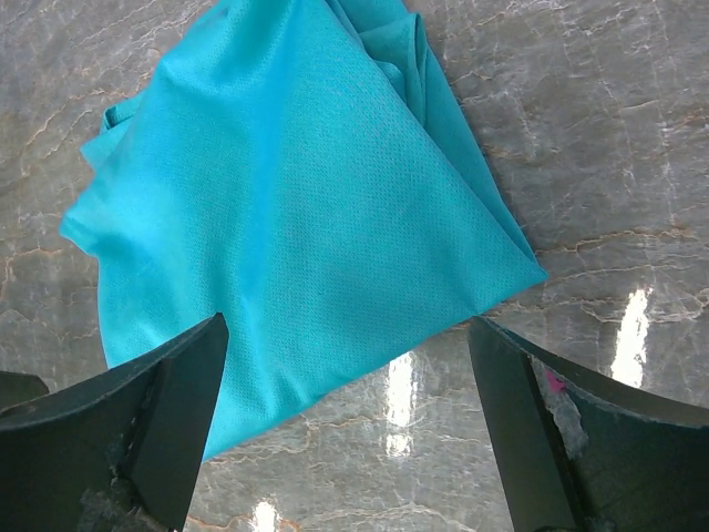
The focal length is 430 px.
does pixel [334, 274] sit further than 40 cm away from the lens Nope
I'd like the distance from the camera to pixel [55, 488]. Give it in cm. 6.4
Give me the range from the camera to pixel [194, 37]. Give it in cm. 20.2
